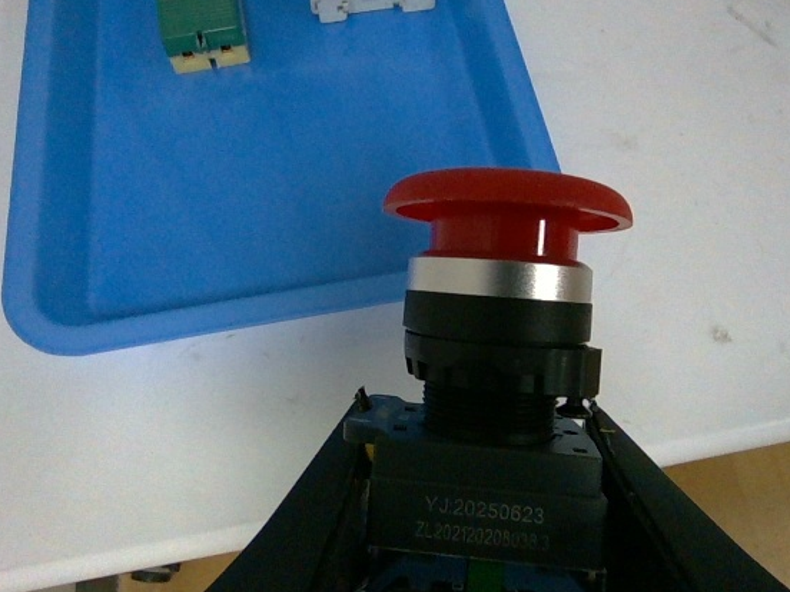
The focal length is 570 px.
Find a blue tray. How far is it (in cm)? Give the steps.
Position in the image: (193, 203)
Opposite edges: (17, 142), (550, 142)
Apparent span = 550 - 17 = 533 px
Real span: about 26.1 cm
Distance = focal length * real span / apparent span = 570 * 26.1 / 533 = 27.9 cm
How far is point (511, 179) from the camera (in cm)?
7.8
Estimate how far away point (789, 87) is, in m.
0.344
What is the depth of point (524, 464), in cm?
7.4
